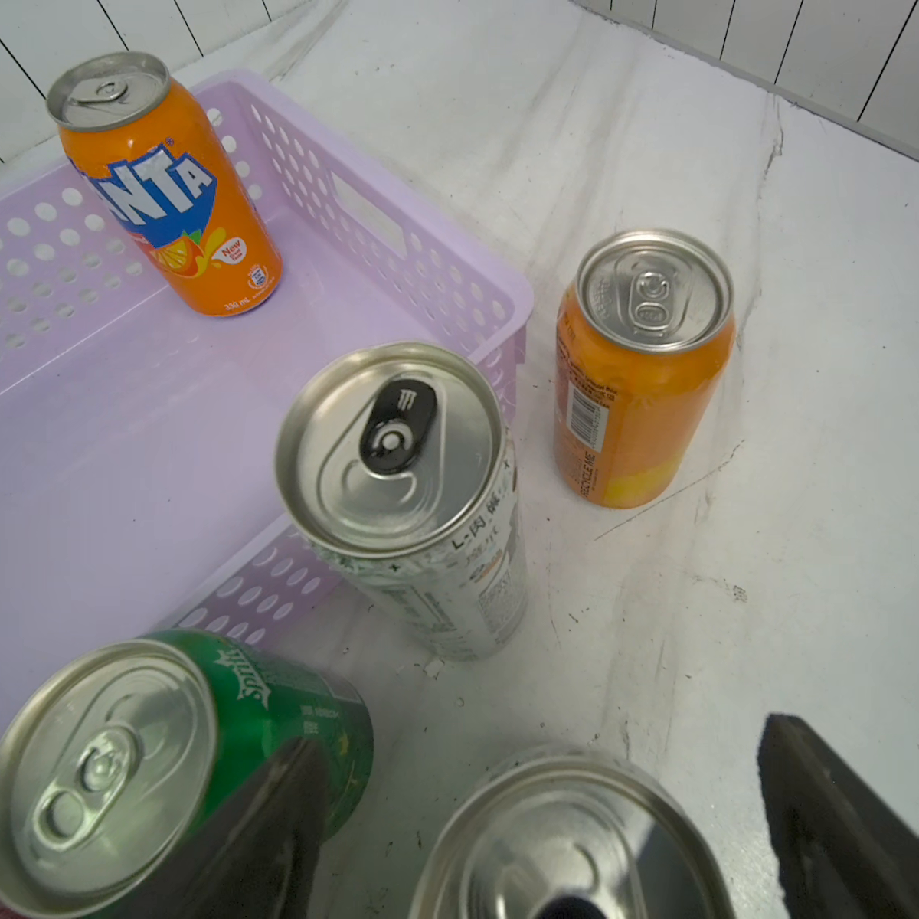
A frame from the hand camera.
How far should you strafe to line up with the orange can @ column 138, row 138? Left 16.7 cm.
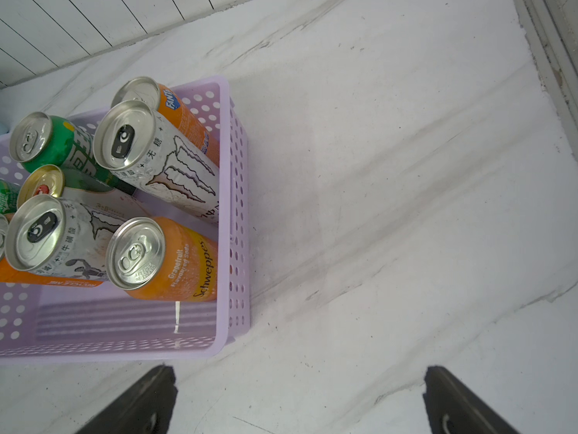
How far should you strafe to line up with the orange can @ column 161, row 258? Left 10.7 cm.
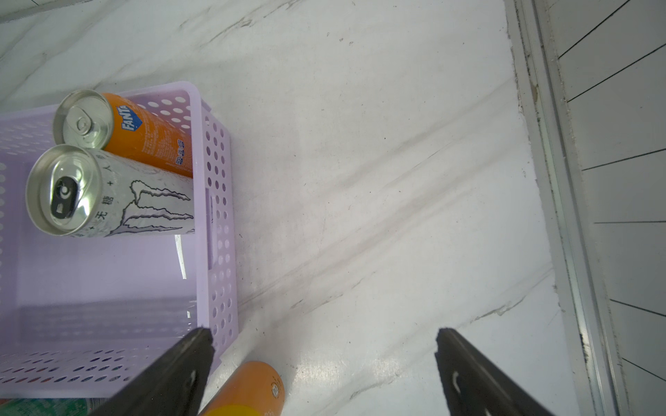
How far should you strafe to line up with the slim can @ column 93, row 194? Left 14.5 cm.
